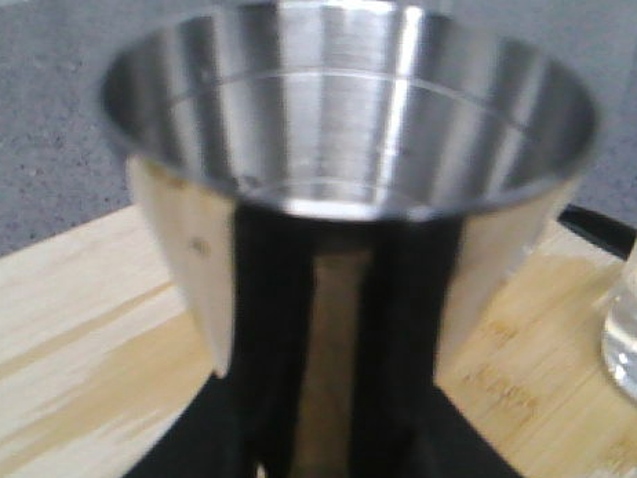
### Does the steel jigger seen at (349, 152) lie beyond 20 centimeters of the camera?
No.

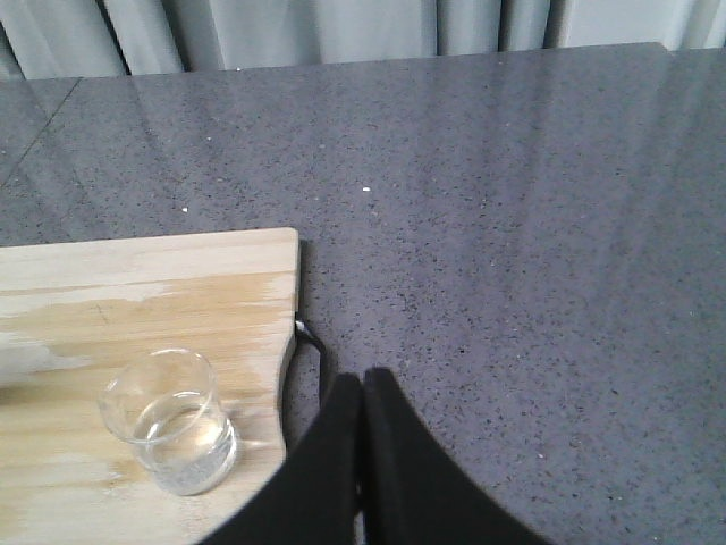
### Does point (675, 518) lie beyond 54 centimeters of the camera?
No.

